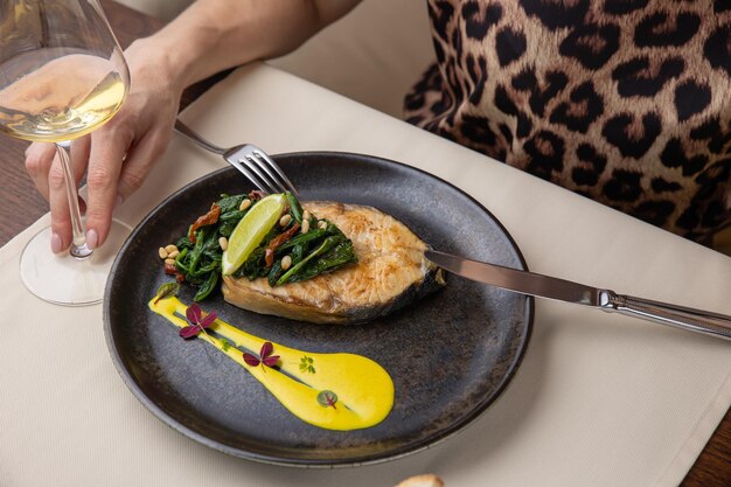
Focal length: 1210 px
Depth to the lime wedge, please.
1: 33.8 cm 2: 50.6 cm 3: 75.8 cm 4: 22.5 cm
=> 3
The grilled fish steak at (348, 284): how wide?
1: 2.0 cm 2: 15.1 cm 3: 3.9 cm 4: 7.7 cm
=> 4
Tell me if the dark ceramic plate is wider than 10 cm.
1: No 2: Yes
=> 2
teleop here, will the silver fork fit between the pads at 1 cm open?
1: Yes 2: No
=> 2
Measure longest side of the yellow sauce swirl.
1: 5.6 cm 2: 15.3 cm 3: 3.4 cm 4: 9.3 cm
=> 2
